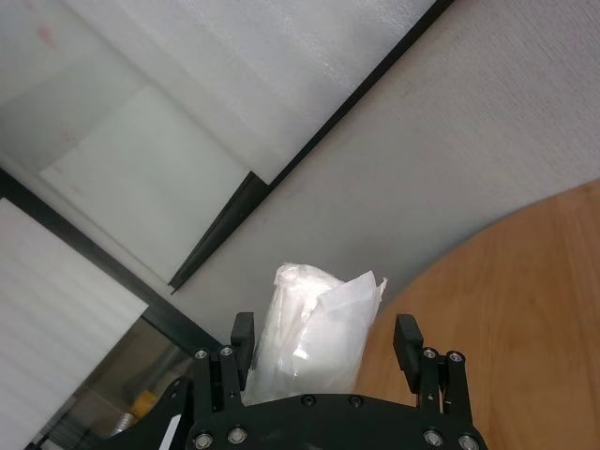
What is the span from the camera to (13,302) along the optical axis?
1.83 meters

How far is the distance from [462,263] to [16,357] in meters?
2.12

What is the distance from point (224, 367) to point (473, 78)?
1.261ft

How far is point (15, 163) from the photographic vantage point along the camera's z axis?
1.79 metres

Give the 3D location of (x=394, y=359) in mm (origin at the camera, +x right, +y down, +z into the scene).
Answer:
(116, 164, 456)

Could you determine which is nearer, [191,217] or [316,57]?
[316,57]

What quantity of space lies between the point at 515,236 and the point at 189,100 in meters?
0.53

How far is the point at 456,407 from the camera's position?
11.7 centimetres

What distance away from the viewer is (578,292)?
31.2cm

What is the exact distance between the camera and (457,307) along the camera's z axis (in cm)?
42.6

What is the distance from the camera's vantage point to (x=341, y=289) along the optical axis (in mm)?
156

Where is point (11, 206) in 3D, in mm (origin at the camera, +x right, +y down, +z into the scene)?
(-1553, -110, 1972)

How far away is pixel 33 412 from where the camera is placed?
5.695 feet

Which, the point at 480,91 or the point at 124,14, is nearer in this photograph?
the point at 480,91

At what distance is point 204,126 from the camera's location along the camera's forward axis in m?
0.66

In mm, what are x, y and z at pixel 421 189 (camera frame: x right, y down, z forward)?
(173, -53, 528)

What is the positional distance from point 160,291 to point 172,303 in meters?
0.11

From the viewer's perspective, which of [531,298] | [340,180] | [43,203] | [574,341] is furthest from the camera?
[43,203]

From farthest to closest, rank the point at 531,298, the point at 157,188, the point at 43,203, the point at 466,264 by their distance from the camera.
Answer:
the point at 43,203, the point at 157,188, the point at 466,264, the point at 531,298

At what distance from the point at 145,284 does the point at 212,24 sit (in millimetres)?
2019

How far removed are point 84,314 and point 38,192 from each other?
2.319ft

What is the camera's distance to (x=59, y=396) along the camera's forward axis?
1.82 meters

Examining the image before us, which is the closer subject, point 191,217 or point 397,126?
point 397,126
